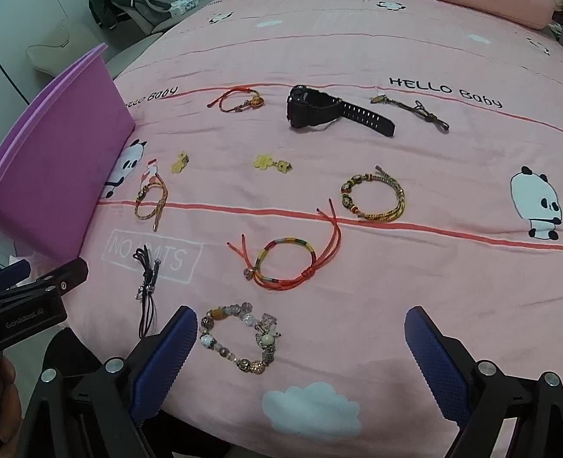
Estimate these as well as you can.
> If I'm looking through this camera, how far away is pixel 459,326?
17 centimetres
> From this vantage point, how far off is pixel 484,174?
23 centimetres
> Give the depth of pixel 406,384 relative to the camera.
16 centimetres
> How far does the camera sit from pixel 156,204?
31 centimetres
